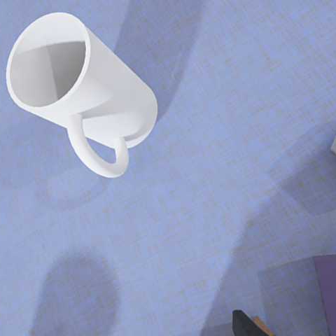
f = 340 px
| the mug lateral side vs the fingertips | left |
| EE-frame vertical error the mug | up by 83 mm |
